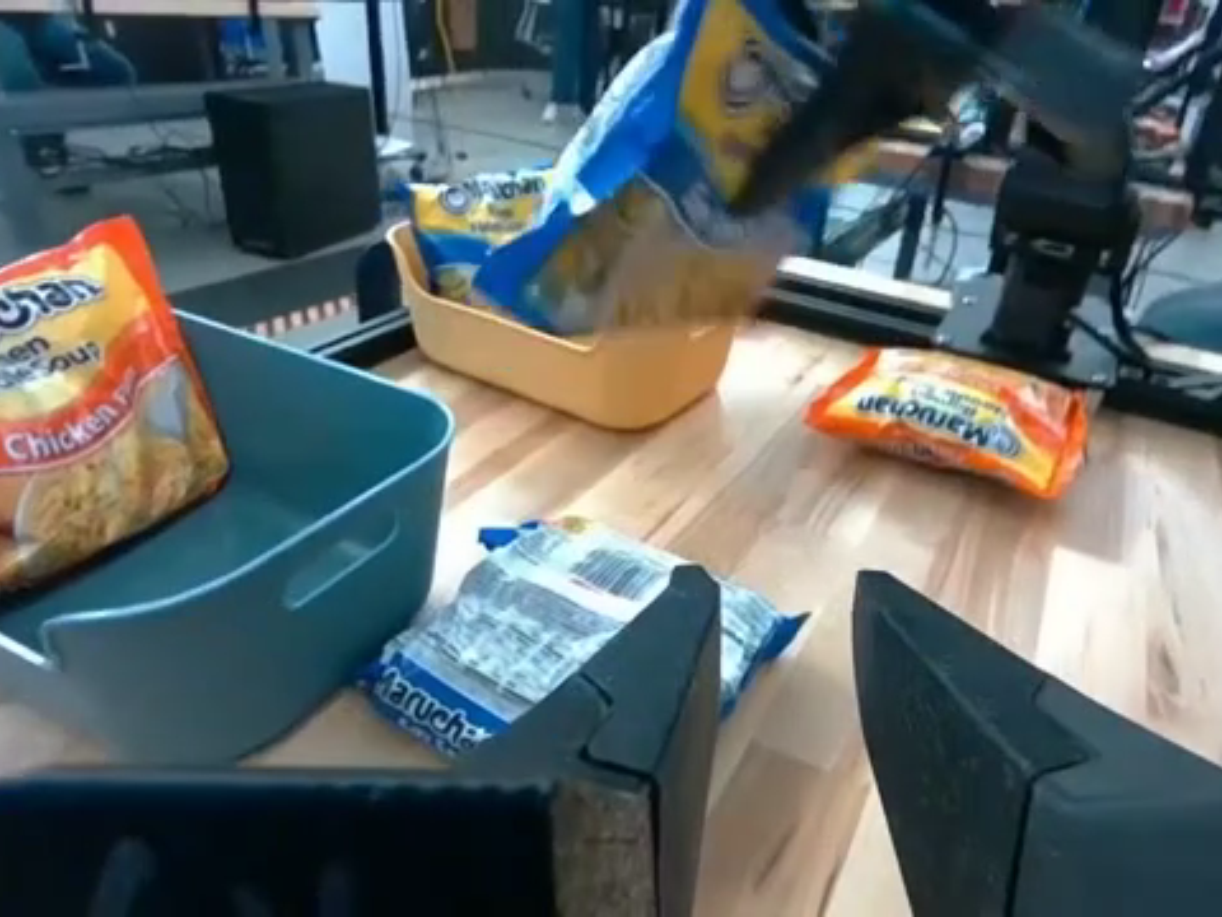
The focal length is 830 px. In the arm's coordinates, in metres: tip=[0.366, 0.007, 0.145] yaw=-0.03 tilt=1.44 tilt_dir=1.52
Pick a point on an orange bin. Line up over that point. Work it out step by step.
Orange bin: pixel (579, 357)
Where the gripper would land: below the picture
Error right in the picture ≈ -0.076 m
Error up in the picture ≈ 0.341 m
Picture right, in the arm's axes = (cos(yaw), sin(yaw)) = (cos(-0.03), sin(-0.03)) = (1.000, -0.030)
Picture up, in the arm's axes = (-sin(yaw), cos(yaw)) = (0.030, 1.000)
Move = error right * picture right + error up * picture up = -0.076 * (1.000, -0.030) + 0.341 * (0.030, 1.000) = (-0.066, 0.343) m
Goal = tip + move = (0.366, 0.007) + (-0.066, 0.343) = (0.300, 0.350) m
Distance to move = sqrt((-0.066)^2 + 0.343^2) = 0.349 m
Already lined up (within 0.02 m)? 0.349 >= 0.02, so no
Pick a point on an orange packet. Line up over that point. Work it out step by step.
Orange packet: pixel (54, 383)
Where the gripper would land: below the picture
Error right in the picture ≈ -0.258 m
Error up in the picture ≈ 0.204 m
Picture right, in the arm's axes = (cos(yaw), sin(yaw)) = (cos(-0.03), sin(-0.03)) = (1.000, -0.030)
Picture up, in the arm's axes = (-sin(yaw), cos(yaw)) = (0.030, 1.000)
Move = error right * picture right + error up * picture up = -0.258 * (1.000, -0.030) + 0.204 * (0.030, 1.000) = (-0.252, 0.212) m
Goal = tip + move = (0.366, 0.007) + (-0.252, 0.212) = (0.114, 0.219) m
Distance to move = sqrt((-0.252)^2 + 0.212^2) = 0.329 m
Already lined up (within 0.02 m)? 0.329 >= 0.02, so no
